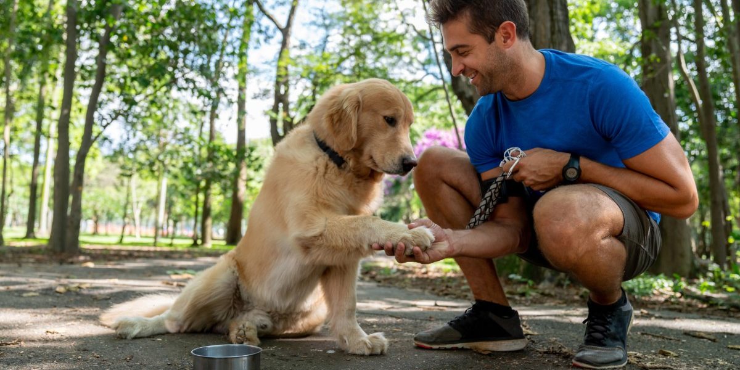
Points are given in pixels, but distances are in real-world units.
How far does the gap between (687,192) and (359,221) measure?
1.54m

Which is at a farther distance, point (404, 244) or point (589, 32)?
point (589, 32)

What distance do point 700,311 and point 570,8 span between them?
942 cm

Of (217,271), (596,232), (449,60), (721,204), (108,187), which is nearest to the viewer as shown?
(596,232)

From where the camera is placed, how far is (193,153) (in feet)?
52.6

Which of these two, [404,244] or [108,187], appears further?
[108,187]

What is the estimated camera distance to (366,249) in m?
2.78

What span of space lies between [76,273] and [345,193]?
18.8ft

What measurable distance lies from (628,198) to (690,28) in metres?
10.7

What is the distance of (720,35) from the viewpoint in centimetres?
786

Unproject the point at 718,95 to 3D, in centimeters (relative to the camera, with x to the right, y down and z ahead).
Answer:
(1085, -280, 1731)

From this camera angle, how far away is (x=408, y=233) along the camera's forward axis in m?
2.66

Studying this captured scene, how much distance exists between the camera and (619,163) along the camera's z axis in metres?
2.78

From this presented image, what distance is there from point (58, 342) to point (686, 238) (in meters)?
7.66

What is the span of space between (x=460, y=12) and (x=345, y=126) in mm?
936

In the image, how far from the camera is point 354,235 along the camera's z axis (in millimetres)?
2787

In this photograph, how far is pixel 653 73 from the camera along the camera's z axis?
333 inches

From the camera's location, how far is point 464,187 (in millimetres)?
3199

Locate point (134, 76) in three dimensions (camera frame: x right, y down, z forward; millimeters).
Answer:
(-4882, -2253, 11500)

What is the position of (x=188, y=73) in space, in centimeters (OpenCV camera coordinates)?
(-364, -223, 1114)

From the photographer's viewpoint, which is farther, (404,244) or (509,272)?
(509,272)

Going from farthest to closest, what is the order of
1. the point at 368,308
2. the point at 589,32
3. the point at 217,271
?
the point at 589,32, the point at 368,308, the point at 217,271

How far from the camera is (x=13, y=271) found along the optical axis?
7180mm
